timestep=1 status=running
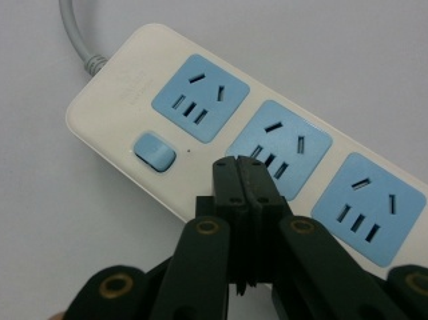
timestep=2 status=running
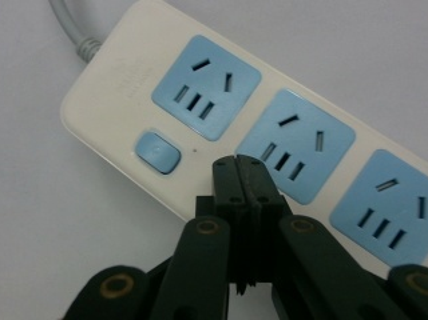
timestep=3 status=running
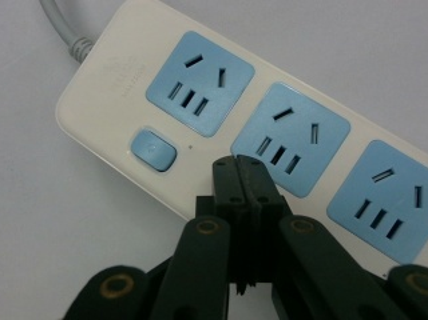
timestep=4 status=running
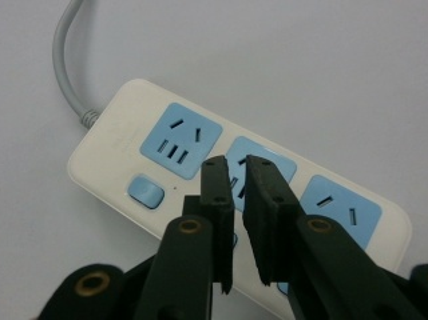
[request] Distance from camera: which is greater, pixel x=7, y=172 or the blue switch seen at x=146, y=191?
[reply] Pixel x=7, y=172.
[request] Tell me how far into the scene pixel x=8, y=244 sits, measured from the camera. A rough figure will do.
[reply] 7 in.
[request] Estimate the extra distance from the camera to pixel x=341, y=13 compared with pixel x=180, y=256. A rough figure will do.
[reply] 6 in.
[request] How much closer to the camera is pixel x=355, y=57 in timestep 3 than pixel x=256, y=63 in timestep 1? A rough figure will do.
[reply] 1 in.
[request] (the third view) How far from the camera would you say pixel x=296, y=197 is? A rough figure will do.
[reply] 4 in.
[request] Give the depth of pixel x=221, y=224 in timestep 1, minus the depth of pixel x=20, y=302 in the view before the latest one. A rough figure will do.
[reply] -3 in.
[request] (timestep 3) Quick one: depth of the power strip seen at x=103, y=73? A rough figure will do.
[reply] 5 in.
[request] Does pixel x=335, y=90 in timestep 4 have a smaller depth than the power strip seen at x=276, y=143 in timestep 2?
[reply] No.
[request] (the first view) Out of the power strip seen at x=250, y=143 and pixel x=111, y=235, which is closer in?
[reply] The power strip seen at x=250, y=143.
